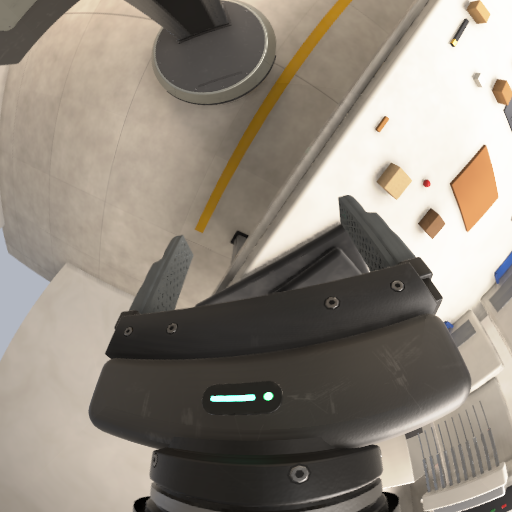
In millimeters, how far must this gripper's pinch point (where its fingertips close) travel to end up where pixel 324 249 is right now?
387

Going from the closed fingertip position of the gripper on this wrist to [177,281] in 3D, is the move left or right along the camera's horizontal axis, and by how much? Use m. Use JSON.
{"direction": "left", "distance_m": 0.053}

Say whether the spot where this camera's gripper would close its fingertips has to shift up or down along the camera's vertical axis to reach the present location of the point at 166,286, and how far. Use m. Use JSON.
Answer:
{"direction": "down", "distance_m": 0.038}

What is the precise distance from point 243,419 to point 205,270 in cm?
161.4

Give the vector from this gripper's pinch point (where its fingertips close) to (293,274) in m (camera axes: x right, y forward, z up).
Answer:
(0.091, 0.399, -0.067)

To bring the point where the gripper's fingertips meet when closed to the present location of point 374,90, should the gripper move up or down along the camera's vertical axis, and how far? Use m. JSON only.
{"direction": "up", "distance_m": 0.312}

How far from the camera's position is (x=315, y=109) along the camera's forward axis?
0.953m

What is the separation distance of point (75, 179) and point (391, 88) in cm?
177.0

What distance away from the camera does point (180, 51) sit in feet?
1.931

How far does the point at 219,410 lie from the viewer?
1.60 inches

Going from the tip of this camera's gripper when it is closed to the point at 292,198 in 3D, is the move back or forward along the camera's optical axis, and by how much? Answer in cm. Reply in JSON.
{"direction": "forward", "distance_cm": 33.6}

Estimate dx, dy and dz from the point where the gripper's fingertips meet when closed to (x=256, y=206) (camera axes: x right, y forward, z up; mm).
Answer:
(0, 1153, 277)

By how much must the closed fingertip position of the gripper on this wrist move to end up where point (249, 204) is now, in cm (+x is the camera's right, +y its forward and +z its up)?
(-4.2, 114.5, 28.7)

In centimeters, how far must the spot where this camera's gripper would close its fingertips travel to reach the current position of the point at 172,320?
9.7

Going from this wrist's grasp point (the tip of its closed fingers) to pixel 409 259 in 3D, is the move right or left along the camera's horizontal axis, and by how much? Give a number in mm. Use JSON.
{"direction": "right", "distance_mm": 59}

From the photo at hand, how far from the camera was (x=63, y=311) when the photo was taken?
1.278m

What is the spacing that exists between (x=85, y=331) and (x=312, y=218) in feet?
5.942

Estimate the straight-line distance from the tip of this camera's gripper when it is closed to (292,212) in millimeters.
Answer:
347

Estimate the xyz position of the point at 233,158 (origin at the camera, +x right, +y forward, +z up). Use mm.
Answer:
(-123, 1123, 532)

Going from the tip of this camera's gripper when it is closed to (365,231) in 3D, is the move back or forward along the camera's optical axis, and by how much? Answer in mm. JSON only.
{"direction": "back", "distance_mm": 51}
